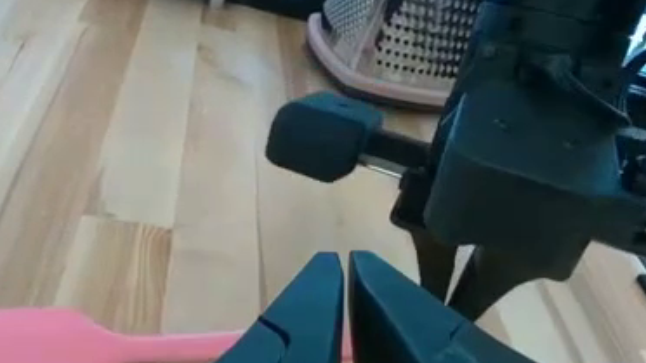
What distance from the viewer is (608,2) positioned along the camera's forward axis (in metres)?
0.186

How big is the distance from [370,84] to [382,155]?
0.200 m

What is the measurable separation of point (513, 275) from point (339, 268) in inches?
6.05

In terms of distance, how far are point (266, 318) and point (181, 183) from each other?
0.786 feet

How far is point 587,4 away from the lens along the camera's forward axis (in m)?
0.187

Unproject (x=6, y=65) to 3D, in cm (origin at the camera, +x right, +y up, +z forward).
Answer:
(-19.2, 7.0, 33.0)

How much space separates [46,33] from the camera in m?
0.370

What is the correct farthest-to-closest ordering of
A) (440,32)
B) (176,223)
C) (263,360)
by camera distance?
(440,32) > (176,223) > (263,360)

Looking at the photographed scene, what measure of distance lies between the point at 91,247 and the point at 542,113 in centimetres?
19.5

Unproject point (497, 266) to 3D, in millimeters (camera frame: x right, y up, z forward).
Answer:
(70, -34, 231)

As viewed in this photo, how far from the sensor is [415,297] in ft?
0.272

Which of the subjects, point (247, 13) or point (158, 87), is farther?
point (247, 13)

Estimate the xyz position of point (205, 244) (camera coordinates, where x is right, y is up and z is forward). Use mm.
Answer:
(-58, -31, 276)

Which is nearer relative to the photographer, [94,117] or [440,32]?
[94,117]

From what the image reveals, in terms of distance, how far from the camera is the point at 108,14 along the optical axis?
1.370 feet

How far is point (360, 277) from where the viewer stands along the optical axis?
0.091 m

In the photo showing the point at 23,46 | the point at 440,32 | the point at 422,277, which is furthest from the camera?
the point at 440,32

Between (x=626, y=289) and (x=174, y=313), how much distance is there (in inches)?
11.32

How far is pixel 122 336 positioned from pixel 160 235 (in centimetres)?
6.0

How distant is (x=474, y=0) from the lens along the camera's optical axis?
1.393 feet

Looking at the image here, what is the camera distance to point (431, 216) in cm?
17.7

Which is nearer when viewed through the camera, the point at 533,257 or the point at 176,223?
the point at 533,257

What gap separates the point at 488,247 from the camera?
0.573 ft
